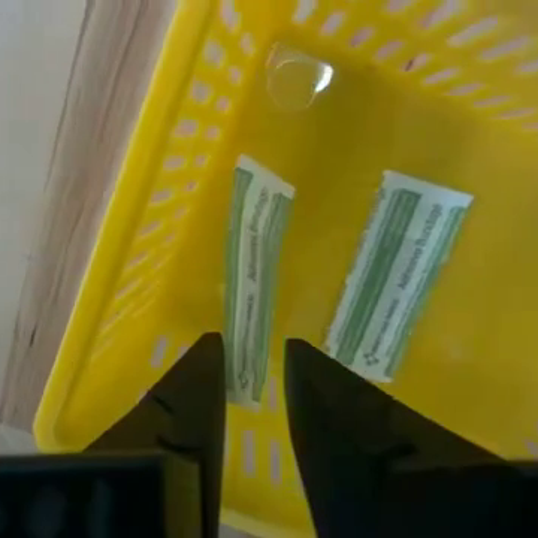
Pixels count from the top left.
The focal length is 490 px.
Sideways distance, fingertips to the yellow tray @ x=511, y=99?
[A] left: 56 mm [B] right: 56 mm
[B] right: 56 mm
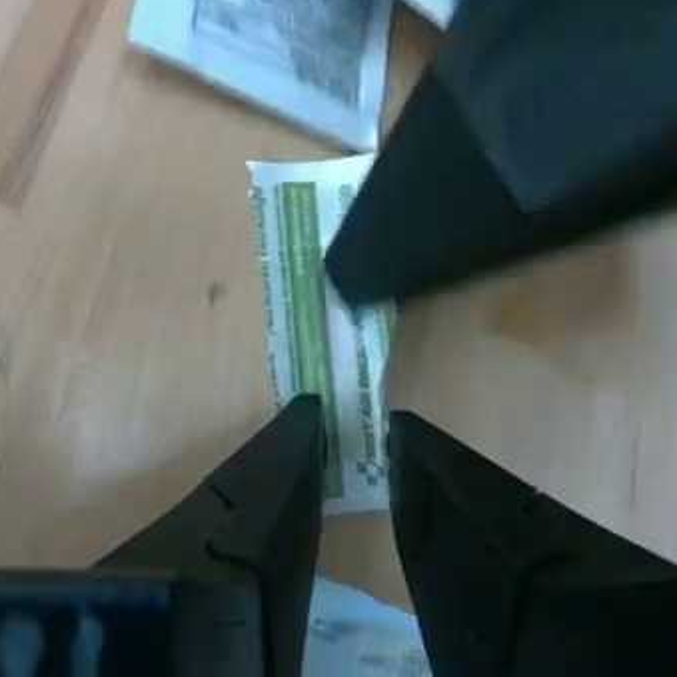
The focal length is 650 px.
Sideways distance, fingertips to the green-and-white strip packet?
Left: 3 mm
